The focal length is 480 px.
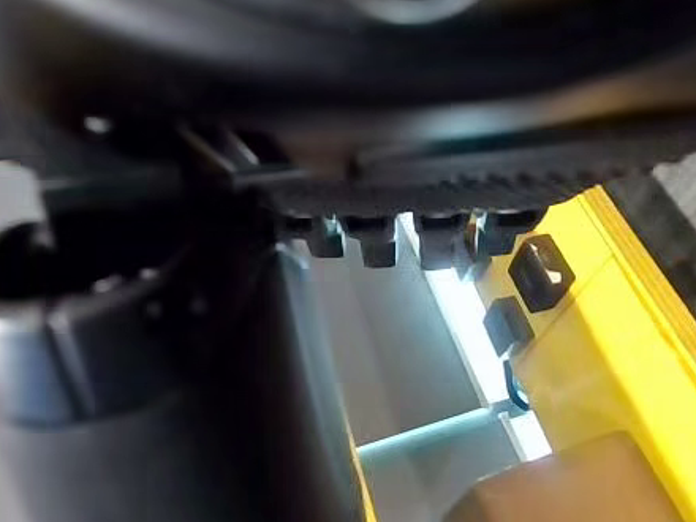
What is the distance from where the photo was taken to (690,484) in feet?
2.354

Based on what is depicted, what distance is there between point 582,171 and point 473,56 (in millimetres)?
24

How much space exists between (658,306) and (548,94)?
0.840m

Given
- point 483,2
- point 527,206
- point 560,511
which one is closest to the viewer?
point 483,2

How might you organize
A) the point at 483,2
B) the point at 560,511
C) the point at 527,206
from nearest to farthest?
the point at 483,2
the point at 527,206
the point at 560,511

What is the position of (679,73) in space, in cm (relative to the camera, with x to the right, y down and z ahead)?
(3.4, -1.9, 5.0)

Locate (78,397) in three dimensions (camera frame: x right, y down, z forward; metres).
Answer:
(-0.028, 0.014, 0.049)

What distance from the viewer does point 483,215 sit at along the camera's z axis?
0.454 feet

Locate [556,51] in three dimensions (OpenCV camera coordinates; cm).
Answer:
(2.0, -2.0, 4.9)

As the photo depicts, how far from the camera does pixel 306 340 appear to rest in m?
0.068

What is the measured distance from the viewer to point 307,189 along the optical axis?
2.56 inches

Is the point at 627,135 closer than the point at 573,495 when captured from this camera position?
Yes

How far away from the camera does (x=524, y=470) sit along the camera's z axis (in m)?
0.759

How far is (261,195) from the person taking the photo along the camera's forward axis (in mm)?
65

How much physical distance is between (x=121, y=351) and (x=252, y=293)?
1.6 centimetres

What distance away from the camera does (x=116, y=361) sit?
0.162 feet

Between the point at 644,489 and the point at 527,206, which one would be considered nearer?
the point at 527,206

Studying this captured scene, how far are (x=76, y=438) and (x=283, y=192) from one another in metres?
0.038

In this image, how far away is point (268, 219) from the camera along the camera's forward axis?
6.6cm

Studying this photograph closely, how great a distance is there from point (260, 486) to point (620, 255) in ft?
2.903

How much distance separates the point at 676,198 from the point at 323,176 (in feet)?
3.737

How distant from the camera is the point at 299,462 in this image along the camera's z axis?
0.063 meters

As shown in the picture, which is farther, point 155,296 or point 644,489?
point 644,489
